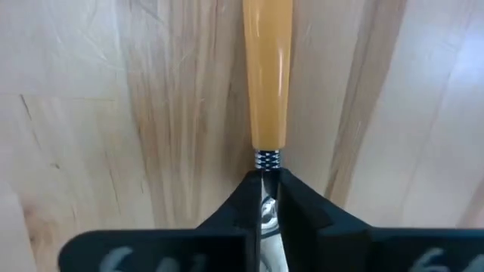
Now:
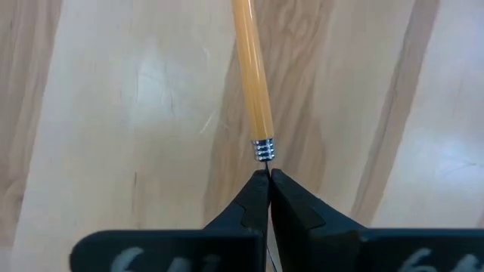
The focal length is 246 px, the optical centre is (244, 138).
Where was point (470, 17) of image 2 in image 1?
out of view
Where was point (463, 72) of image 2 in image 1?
out of view
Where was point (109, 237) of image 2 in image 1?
on the gripper
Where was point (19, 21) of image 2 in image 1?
out of view
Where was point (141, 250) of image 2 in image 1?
on the gripper
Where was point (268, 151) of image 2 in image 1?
moved
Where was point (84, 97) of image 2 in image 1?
out of view
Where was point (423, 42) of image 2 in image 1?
out of view
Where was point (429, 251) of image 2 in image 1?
on the gripper
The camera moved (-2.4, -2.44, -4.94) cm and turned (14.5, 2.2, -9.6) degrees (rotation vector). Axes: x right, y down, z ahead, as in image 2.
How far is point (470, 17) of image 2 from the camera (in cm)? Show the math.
In image 1: out of view, so can't triangulate
Estimated depth ≈ 14.2 cm
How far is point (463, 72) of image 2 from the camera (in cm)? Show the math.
In image 1: out of view, so can't triangulate
Estimated depth ≈ 14.5 cm
